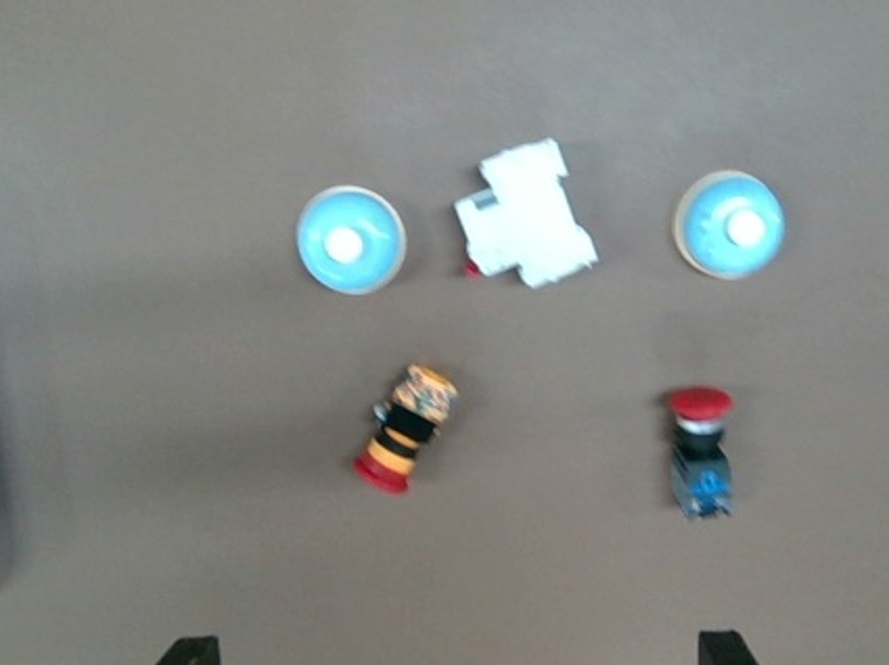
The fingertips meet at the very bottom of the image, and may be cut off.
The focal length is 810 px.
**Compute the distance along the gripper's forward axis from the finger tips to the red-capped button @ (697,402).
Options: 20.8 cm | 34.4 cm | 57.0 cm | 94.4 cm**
34.4 cm

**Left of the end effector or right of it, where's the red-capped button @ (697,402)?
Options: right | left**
right

